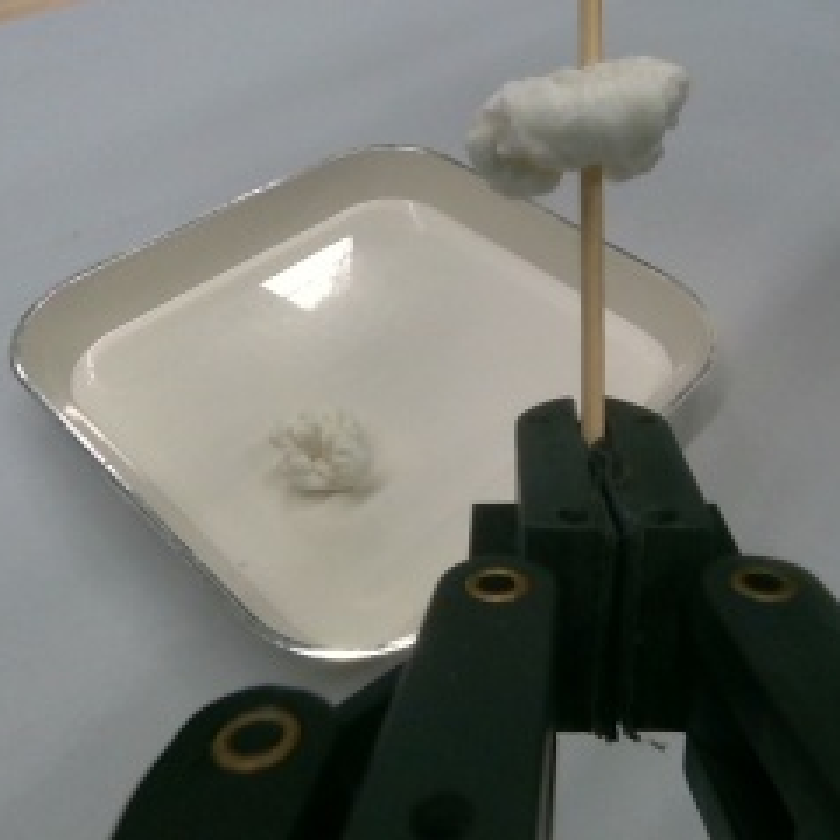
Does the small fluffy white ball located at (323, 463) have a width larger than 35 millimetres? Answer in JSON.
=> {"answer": false}
